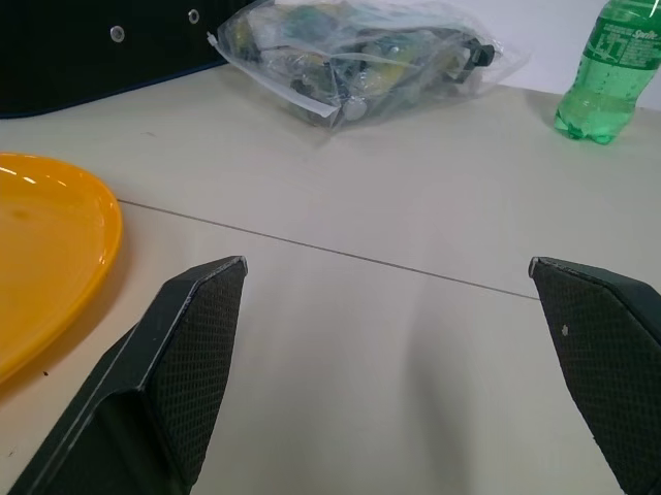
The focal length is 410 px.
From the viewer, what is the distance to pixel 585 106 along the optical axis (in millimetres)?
412

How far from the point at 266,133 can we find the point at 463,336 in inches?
9.80

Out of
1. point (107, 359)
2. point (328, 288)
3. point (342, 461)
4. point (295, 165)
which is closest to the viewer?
point (107, 359)

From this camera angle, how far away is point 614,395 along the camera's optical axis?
71 millimetres

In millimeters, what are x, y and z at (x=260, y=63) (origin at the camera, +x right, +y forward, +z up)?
(-61, 388, 176)

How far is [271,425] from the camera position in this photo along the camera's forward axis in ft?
0.482

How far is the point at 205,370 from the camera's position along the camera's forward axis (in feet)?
0.242

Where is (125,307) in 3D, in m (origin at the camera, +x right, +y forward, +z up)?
(-0.095, 0.192, -0.029)

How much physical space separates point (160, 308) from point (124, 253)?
174mm

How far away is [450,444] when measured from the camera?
15.1 cm

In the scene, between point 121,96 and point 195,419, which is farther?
point 121,96

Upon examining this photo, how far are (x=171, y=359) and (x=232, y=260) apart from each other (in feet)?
0.122

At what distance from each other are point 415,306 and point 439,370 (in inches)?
1.56

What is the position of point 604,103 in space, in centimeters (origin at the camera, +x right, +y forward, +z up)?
(27.8, 40.1, 14.3)

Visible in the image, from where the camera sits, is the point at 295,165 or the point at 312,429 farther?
the point at 295,165

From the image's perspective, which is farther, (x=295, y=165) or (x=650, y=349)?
(x=295, y=165)

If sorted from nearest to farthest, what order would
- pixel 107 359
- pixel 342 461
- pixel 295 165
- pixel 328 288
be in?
pixel 107 359, pixel 342 461, pixel 328 288, pixel 295 165

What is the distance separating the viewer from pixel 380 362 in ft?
0.588

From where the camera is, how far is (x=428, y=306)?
0.690 feet

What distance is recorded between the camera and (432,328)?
0.649 ft

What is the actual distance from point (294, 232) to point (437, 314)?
0.325 ft

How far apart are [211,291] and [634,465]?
0.079 meters

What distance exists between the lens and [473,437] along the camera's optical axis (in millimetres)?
154
